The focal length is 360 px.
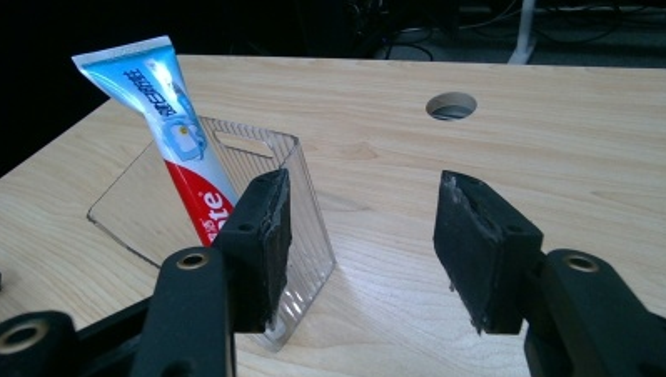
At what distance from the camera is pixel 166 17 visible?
1.154 m

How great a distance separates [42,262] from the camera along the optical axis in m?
0.356

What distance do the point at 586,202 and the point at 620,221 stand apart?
2.3cm

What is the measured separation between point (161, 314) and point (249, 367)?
206 mm

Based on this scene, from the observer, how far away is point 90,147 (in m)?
0.495

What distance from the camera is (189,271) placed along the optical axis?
0.066 m

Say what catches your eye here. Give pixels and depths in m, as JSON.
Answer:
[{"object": "tube", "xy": [169, 129], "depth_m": 0.207}, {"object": "box", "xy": [309, 237], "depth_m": 0.230}]

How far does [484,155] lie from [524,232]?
260 millimetres

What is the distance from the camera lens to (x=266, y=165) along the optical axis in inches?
9.20

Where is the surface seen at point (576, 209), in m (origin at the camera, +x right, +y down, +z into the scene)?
(0.173, 0.015, 0.255)

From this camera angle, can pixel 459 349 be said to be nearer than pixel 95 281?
Yes

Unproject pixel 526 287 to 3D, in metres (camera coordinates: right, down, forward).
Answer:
(0.039, 0.020, 0.073)

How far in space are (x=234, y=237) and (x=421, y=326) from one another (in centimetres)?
18.8

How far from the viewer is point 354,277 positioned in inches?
10.32

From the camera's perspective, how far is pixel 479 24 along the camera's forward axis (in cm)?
175.0

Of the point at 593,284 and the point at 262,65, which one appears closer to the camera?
the point at 593,284

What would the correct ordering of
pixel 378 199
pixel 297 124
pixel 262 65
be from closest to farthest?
1. pixel 378 199
2. pixel 297 124
3. pixel 262 65

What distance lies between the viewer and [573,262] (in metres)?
0.068
